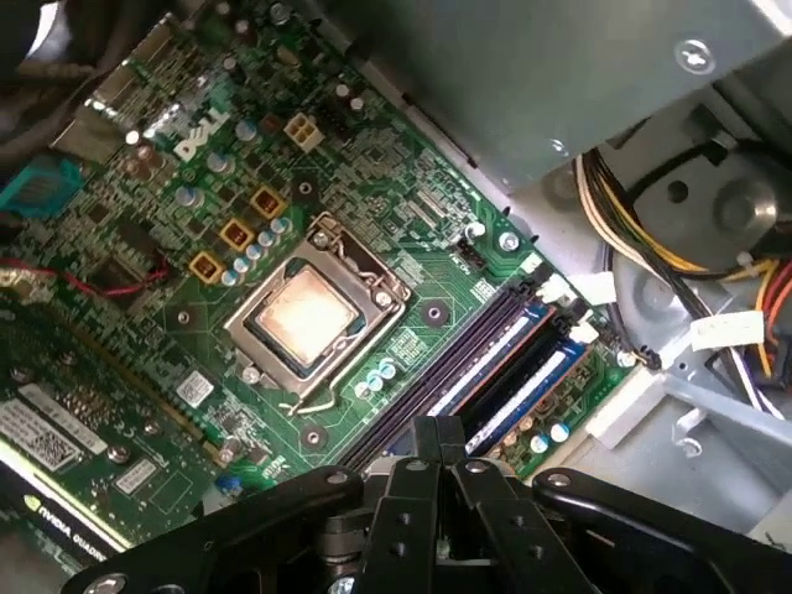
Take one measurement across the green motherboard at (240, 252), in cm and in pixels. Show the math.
True span ≈ 17.4 cm
Edge pixels: (35, 459), (389, 103)
Span in the image = √((389 - 35)² + (459 - 103)²) = 502 px
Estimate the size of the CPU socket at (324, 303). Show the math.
True span ≈ 6.7 cm
Edge pixels: (262, 372), (371, 253)
Span in the image = √((371 - 262)² + (372 - 253)²) = 161 px
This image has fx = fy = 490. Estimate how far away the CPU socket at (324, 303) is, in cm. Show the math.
Distance = focal length · true span / span in the image = 490 · 6.7 / 161 = 20.4 cm
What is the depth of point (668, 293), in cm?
22.2
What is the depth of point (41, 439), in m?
0.145
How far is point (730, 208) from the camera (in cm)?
21.8
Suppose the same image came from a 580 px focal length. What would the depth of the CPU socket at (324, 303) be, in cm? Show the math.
Distance = focal length · true span / span in the image = 580 · 6.7 / 161 = 24.1 cm
